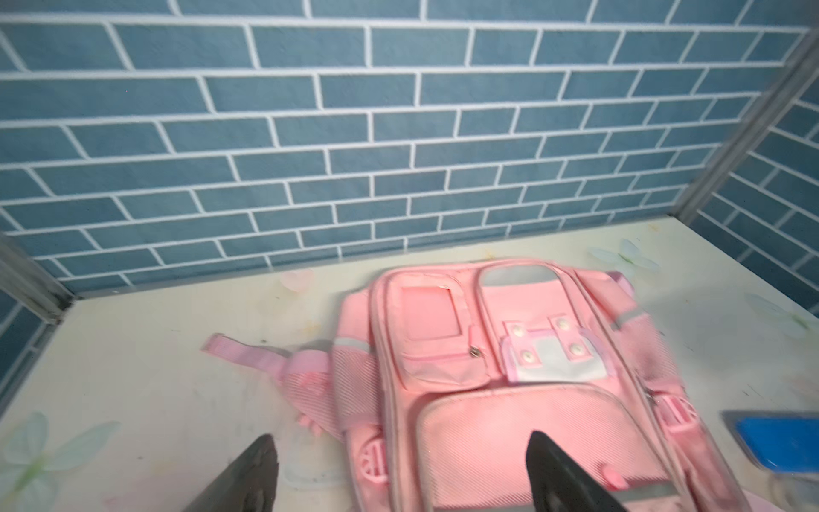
side offset from the jaws to the bag near column 479, row 354 - right: 99 mm
lateral gap from the jaws to the pink strap near column 257, row 358 - left: 181 mm
forward distance from the fingertips along the gripper's axis to the pink strap near column 257, row 358 - 234 mm
approach-axis distance from the fingertips to the bag near column 479, row 354 - 204 mm
